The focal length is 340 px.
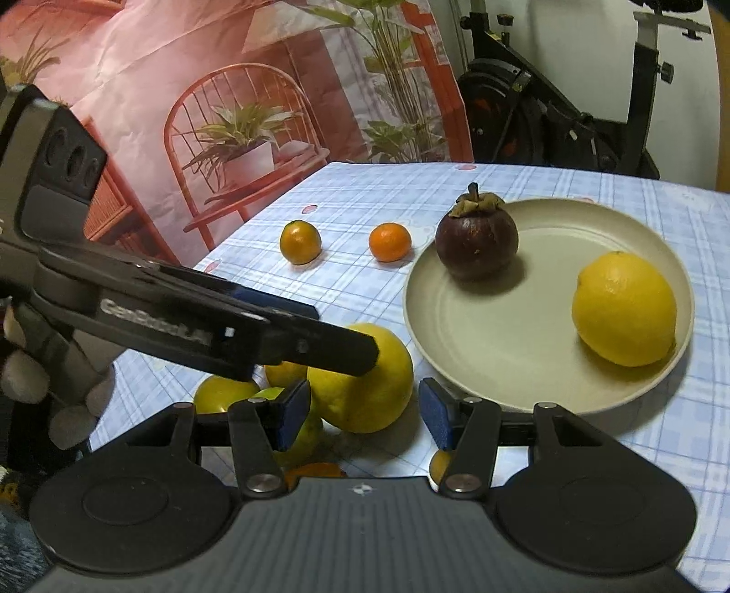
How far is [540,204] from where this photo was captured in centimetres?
24.4

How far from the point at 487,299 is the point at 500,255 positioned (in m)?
0.032

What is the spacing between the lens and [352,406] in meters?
0.151

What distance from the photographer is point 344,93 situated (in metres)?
0.829

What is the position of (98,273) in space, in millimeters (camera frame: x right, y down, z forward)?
(-73, -8, 73)

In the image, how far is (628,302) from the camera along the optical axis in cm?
12.3

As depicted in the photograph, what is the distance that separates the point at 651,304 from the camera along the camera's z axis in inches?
4.57

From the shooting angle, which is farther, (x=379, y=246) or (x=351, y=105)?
(x=351, y=105)

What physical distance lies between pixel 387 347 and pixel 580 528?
0.123 metres

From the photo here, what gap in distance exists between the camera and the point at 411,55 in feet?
2.721

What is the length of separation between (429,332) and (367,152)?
87.5 cm

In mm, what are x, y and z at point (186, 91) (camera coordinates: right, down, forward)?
(-442, -528, 650)

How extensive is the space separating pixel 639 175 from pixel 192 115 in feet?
3.911

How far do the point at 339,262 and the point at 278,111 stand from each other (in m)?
0.683

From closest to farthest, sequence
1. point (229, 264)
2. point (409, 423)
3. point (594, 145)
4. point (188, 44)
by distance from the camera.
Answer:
point (409, 423) → point (229, 264) → point (188, 44) → point (594, 145)

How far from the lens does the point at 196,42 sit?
0.588m

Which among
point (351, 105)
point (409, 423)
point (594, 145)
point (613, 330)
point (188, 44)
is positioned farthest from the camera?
point (351, 105)

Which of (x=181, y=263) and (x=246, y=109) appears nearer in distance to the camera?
(x=246, y=109)

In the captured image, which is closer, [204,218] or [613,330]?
[613,330]

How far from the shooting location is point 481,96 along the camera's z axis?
3.149 ft

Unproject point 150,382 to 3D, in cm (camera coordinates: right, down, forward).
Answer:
(-21.6, 8.2, 29.1)

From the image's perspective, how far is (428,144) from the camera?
1001mm

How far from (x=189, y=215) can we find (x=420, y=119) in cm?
74.3
